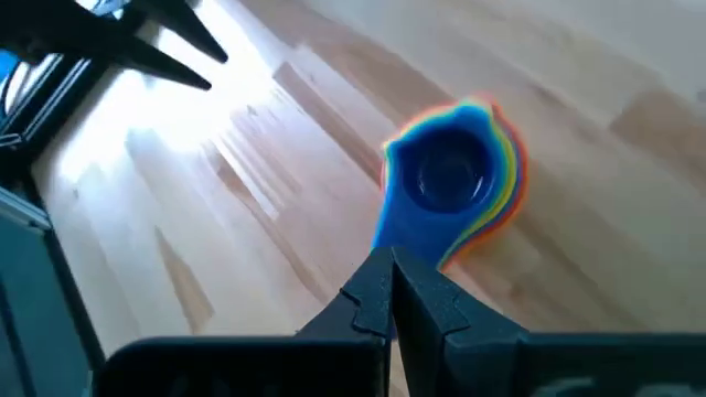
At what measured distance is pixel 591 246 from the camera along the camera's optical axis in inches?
8.72

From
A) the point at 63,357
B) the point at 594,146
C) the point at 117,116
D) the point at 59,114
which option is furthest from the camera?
the point at 59,114

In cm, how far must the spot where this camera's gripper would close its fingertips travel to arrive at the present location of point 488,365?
6.5

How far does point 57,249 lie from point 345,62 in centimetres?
40.3

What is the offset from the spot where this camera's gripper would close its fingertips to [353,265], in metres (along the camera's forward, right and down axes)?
(0.168, -0.015, 0.032)

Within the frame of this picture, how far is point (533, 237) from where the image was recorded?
23.5 centimetres

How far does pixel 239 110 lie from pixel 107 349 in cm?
27.6

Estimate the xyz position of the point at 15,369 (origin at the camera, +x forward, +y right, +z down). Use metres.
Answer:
(0.387, -0.374, 0.185)

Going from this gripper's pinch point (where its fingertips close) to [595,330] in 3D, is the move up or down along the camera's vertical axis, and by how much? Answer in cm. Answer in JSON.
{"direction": "down", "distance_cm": 6.0}

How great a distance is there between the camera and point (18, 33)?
0.436 feet

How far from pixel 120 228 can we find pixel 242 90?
202mm

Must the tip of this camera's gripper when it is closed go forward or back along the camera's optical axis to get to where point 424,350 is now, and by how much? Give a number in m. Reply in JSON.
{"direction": "back", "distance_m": 0.038}

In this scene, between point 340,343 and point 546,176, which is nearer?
point 340,343

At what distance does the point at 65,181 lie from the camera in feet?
1.45

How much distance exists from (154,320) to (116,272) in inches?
3.09

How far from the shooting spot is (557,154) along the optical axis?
0.24 m

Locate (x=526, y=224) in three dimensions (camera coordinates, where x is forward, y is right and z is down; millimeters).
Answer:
(238, 111, 16)

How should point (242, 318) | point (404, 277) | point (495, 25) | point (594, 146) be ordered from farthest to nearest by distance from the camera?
point (242, 318) → point (495, 25) → point (594, 146) → point (404, 277)

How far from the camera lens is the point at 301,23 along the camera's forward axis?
34.5cm

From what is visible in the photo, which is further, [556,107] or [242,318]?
[242,318]

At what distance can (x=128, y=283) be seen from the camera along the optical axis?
1.196ft

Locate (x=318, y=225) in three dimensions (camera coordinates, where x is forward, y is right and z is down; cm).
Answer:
(29.5, -3.4, 2.1)

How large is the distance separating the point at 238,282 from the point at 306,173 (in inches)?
4.45

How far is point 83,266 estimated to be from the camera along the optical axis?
39.7cm

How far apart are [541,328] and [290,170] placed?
0.23 m

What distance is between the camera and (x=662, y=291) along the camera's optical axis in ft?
0.67
